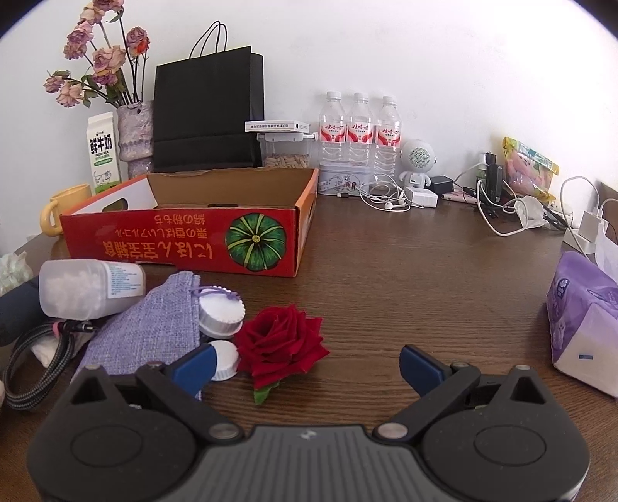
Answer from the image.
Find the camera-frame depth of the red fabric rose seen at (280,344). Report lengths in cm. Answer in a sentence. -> The range from the camera to the red fabric rose seen at (280,344) is 16.3 cm.
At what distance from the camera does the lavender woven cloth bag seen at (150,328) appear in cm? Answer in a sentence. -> In camera coordinates, the lavender woven cloth bag seen at (150,328) has a depth of 16.7 cm.
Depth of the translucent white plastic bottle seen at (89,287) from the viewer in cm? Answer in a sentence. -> From where the picture was taken, the translucent white plastic bottle seen at (89,287) is about 15.4 cm away.
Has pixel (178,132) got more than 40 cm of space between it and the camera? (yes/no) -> Yes.
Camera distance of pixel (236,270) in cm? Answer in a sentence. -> In this image, the depth of pixel (236,270) is roughly 28.2 cm.
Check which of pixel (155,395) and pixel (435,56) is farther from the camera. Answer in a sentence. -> Between pixel (155,395) and pixel (435,56), the more distant from the lens is pixel (435,56).
